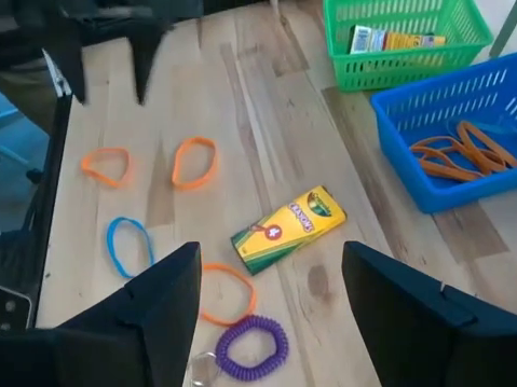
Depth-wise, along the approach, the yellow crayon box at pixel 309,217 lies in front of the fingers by 18.4 cm.
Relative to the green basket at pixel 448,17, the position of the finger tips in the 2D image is lower.
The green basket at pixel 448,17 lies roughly 42.3 cm from the fingertips.
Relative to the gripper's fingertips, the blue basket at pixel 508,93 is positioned 24.1 cm right, 2.9 cm up and 24.8 cm forward.
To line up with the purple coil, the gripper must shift left.
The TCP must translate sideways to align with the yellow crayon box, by 4.5 cm right.
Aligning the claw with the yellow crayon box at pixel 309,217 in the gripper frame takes 4.5 cm right and 7.1 cm down.
